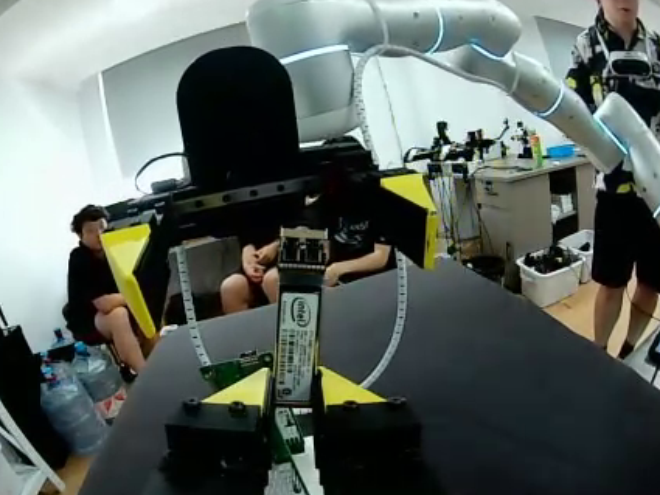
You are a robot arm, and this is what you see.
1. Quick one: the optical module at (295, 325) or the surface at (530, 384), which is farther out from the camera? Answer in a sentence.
Of the surface at (530, 384) and the optical module at (295, 325), the one with the larger depth is the surface at (530, 384).
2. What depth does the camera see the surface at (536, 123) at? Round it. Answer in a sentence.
Relative to the camera, the surface at (536, 123) sits at a depth of 2.9 meters.
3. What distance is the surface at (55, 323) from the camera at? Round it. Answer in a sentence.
In camera coordinates, the surface at (55, 323) has a depth of 1.7 meters.
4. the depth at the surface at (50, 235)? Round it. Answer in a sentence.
The estimated depth of the surface at (50, 235) from the camera is 1.8 meters.
